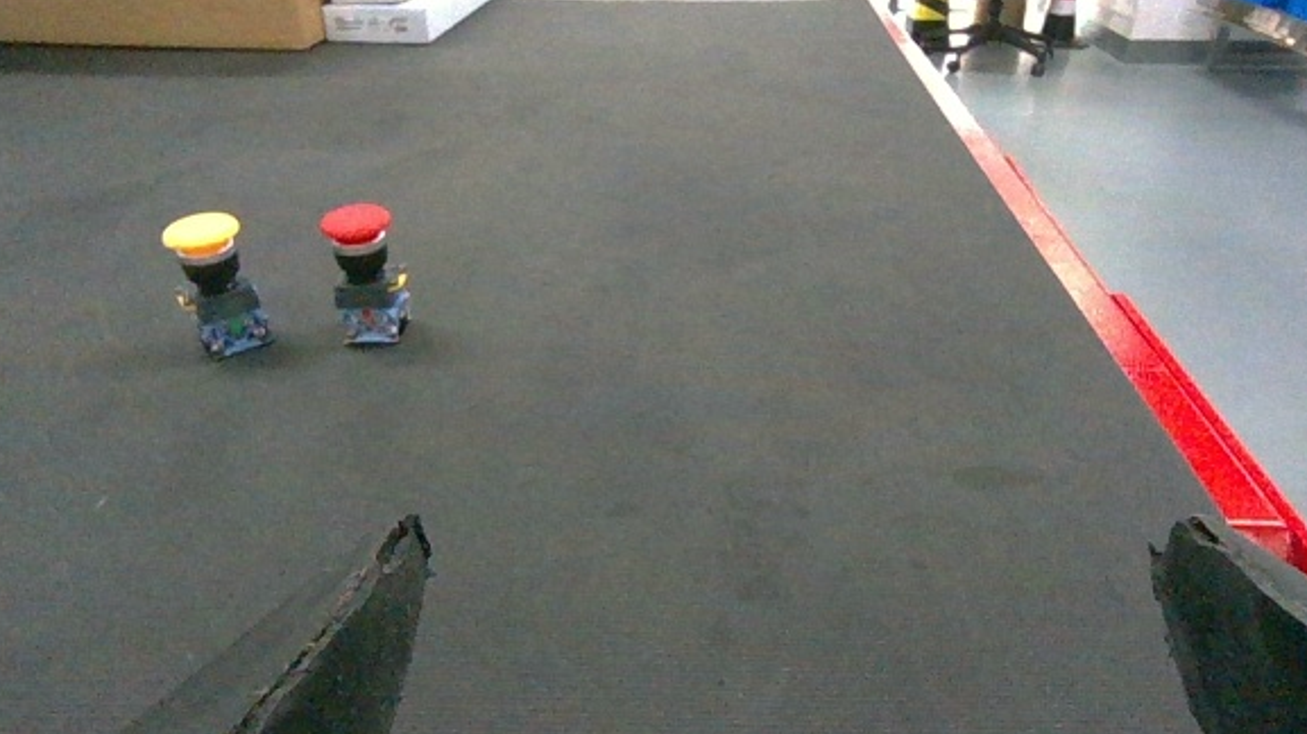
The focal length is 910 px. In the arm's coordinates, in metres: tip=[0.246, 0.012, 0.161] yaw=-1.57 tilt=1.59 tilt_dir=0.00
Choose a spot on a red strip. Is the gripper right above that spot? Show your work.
Red strip: pixel (1249, 499)
Spot straight below the gripper: below the picture
Error right in the picture ≈ 0.250 m
Error up in the picture ≈ 0.274 m
Picture right, in the arm's axes = (cos(yaw), sin(yaw)) = (cos(-1.57), sin(-1.57)) = (0.001, -1.000)
Picture up, in the arm's axes = (-sin(yaw), cos(yaw)) = (1.000, 0.001)
Move = error right × picture right + error up × picture up = 0.250 × (0.001, -1.000) + 0.274 × (1.000, 0.001) = (0.274, -0.250) m
Target = tip + move = (0.246, 0.012) + (0.274, -0.250) = (0.520, -0.238) m
Length of the move = √(0.274² + (-0.250)²) = 0.371 m
Lined up (within 0.02 m)? 0.371 ≥ 0.02, so no
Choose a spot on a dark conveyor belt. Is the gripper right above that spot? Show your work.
Dark conveyor belt: pixel (791, 490)
Spot straight below the gripper: below the picture
Error right in the picture ≈ 0.028 m
Error up in the picture ≈ 0.273 m
Picture right, in the arm's axes = (cos(yaw), sin(yaw)) = (cos(-1.57), sin(-1.57)) = (0.001, -1.000)
Picture up, in the arm's axes = (-sin(yaw), cos(yaw)) = (1.000, 0.001)
Move = error right × picture right + error up × picture up = 0.028 × (0.001, -1.000) + 0.273 × (1.000, 0.001) = (0.273, -0.028) m
Target = tip + move = (0.246, 0.012) + (0.273, -0.028) = (0.519, -0.016) m
Length of the move = √(0.273² + (-0.028)²) = 0.274 m
Lined up (within 0.02 m)? 0.274 ≥ 0.02, so no
